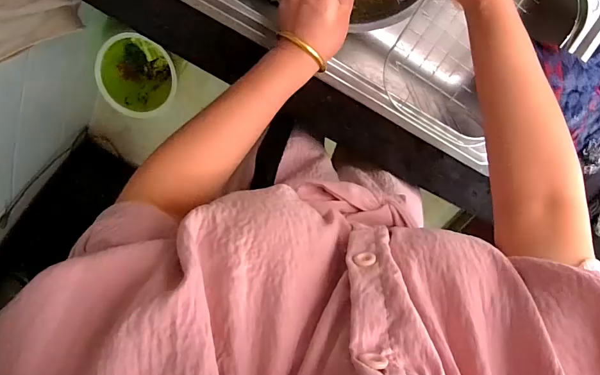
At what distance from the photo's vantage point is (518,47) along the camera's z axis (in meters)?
0.302

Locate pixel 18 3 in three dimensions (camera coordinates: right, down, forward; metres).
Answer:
(-0.367, -0.206, 0.366)

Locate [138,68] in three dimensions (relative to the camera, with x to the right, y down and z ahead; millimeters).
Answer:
(-504, -345, 1101)

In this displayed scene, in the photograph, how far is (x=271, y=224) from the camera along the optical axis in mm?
268

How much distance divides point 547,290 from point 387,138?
395 mm

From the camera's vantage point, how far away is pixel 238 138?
1.227 ft

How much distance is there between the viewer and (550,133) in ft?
0.948

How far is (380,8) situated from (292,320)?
18.92 inches

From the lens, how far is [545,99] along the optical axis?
294 millimetres

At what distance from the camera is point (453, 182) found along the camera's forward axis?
60.4cm

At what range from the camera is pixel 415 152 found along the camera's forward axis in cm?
58.6

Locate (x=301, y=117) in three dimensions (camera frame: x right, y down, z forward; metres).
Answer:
(0.002, -0.105, 0.589)

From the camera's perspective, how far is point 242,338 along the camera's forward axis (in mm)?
198

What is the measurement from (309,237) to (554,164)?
21.3 cm

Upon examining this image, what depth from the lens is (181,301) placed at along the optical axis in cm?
18.5
